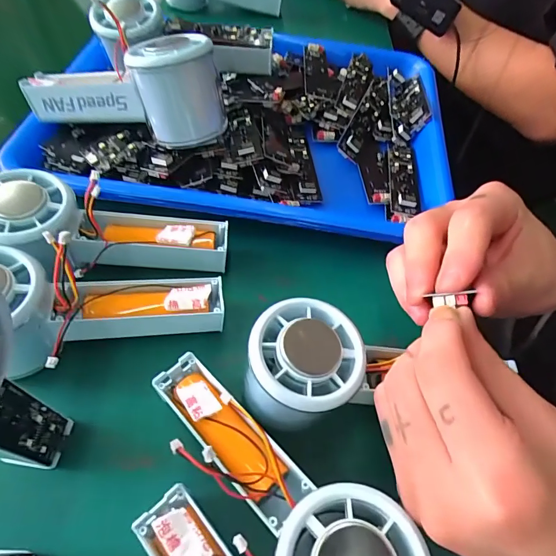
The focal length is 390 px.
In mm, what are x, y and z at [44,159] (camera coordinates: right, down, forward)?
(-180, -92, 303)

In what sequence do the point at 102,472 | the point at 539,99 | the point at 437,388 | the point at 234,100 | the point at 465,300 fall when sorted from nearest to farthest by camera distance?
the point at 437,388 → the point at 465,300 → the point at 102,472 → the point at 234,100 → the point at 539,99

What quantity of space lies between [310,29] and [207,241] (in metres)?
0.435

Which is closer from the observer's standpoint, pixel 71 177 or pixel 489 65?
pixel 71 177

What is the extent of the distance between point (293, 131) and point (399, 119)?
0.311 ft

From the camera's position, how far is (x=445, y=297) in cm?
18.4

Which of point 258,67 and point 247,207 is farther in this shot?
point 258,67

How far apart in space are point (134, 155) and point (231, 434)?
217mm

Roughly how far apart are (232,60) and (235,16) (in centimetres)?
24.2

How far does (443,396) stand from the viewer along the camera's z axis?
0.140 meters

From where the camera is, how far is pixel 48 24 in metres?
0.820

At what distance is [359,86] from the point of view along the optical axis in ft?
1.213

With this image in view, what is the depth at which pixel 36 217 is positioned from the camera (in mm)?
227

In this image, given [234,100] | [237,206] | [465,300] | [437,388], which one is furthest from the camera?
[234,100]

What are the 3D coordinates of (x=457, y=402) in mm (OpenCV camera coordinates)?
(63, 44, 138)

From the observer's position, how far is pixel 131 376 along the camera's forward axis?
0.769 feet

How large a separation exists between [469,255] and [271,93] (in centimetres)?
22.9

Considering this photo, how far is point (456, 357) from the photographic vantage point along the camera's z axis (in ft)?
0.478

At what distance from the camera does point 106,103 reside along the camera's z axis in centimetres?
28.0

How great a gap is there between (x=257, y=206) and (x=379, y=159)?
0.431 ft

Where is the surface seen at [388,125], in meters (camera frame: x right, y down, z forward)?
(0.099, -0.137, 0.354)

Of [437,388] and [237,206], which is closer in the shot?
[437,388]

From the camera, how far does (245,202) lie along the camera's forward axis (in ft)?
0.890
